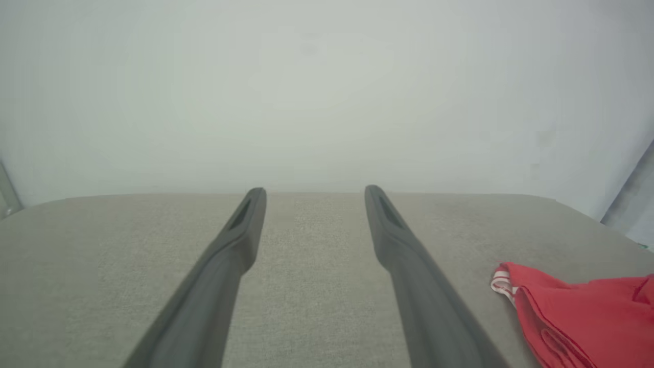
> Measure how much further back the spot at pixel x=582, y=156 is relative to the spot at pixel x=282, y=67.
Looks like 257 millimetres.
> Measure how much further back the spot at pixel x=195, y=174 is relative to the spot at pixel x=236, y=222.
Looks like 510 millimetres.
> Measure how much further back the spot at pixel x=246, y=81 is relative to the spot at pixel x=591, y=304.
Looks like 281 millimetres.
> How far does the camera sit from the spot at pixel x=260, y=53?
Roughly 516 millimetres.
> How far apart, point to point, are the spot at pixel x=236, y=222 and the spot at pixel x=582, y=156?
Somewhere around 1129 millimetres.
